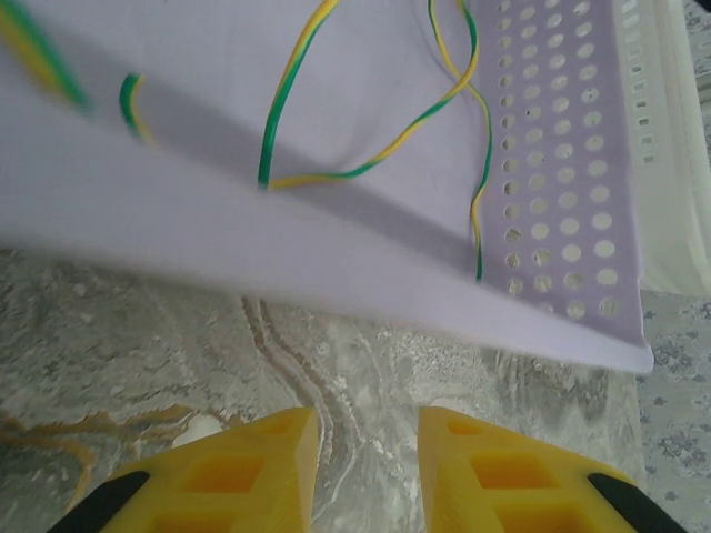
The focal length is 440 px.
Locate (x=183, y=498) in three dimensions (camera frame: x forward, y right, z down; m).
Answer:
(0.059, -0.024, 0.031)

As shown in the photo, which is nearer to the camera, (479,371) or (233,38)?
(233,38)

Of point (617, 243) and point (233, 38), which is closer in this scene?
point (233, 38)

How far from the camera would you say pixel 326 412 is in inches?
6.15

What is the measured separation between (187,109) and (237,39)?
0.036 meters

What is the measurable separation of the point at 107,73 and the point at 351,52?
10.9 centimetres

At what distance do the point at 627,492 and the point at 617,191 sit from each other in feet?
0.624

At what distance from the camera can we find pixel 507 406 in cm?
26.4

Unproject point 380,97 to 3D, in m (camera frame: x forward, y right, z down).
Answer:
(0.202, 0.009, -0.079)

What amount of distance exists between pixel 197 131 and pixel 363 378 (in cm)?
10.8

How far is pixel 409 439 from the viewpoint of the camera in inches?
7.47

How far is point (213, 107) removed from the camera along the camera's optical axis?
0.440 ft

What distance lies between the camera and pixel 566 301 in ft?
0.707

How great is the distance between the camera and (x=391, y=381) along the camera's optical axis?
186 millimetres

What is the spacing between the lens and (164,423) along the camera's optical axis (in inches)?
4.49

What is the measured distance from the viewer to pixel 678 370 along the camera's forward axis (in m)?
0.571

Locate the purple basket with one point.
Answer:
(333, 255)

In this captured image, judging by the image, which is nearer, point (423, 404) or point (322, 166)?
point (322, 166)
